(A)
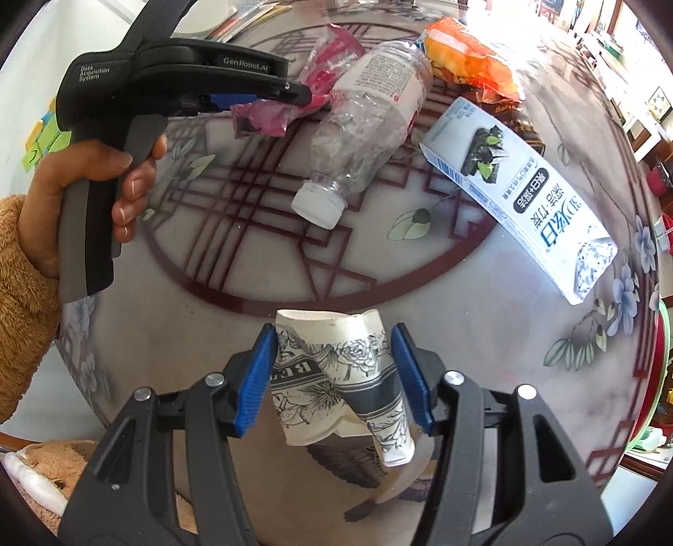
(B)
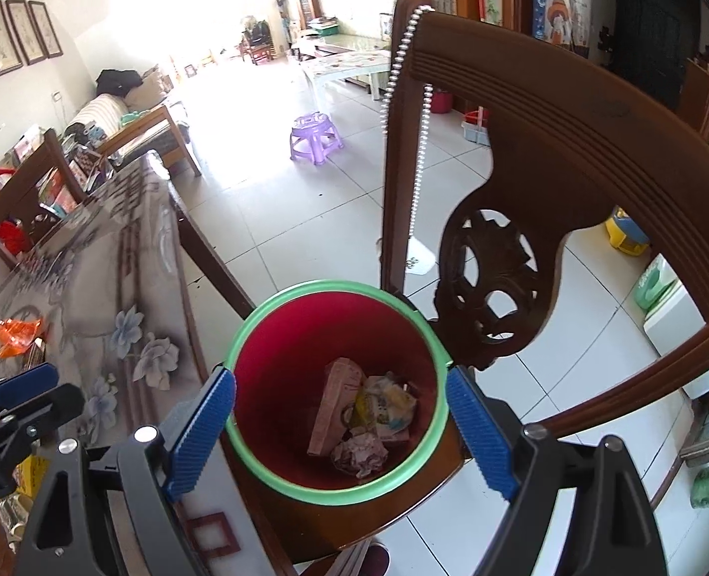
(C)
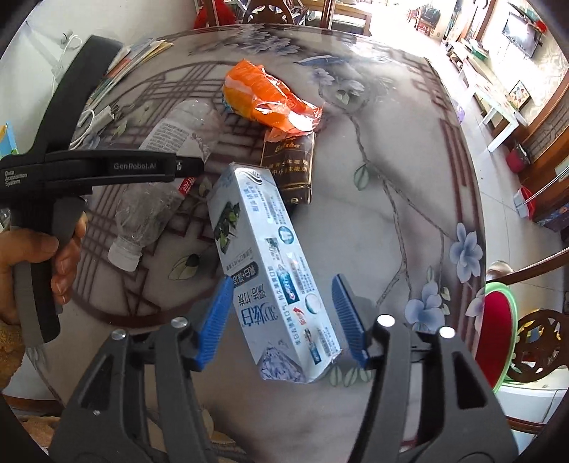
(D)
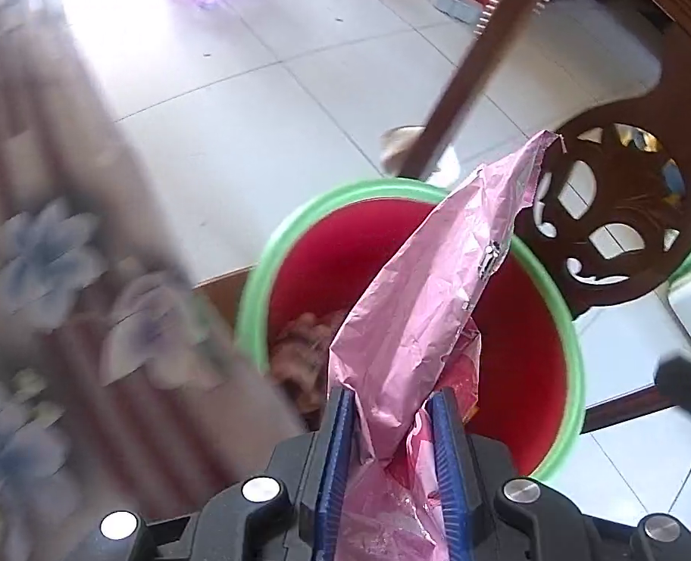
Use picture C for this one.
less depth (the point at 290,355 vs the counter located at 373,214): the point at 290,355
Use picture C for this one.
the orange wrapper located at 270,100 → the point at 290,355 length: 19.0 cm
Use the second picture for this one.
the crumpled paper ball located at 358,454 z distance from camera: 36.6 cm
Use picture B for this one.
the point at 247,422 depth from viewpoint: 31.8 cm
